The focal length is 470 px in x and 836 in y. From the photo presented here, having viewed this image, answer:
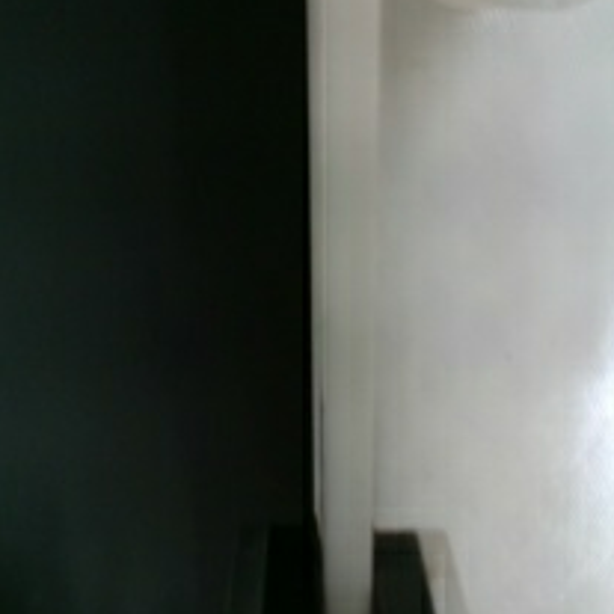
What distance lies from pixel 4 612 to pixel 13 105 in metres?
0.066

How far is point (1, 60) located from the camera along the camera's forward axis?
0.093 m

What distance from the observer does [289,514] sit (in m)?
0.107

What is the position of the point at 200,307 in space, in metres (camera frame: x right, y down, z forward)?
(-0.023, 0.000, 0.100)

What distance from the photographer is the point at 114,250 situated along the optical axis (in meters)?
0.098

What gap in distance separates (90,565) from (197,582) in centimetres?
2.4

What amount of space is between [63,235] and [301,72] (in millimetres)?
53

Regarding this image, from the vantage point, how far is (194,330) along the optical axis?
10.1 cm

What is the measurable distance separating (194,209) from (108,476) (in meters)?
0.040

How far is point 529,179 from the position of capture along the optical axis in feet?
0.343

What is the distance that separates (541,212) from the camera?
0.347ft

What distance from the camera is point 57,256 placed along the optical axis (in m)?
0.098

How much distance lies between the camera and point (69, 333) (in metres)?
0.101

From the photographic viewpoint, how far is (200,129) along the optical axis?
0.095 metres

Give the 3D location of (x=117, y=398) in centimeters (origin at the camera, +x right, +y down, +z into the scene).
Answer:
(-4.2, 1.1, 10.3)

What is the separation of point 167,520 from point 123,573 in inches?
0.52

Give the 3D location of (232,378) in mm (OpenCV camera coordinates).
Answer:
(-16, 9, 103)

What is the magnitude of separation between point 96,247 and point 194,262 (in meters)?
0.020
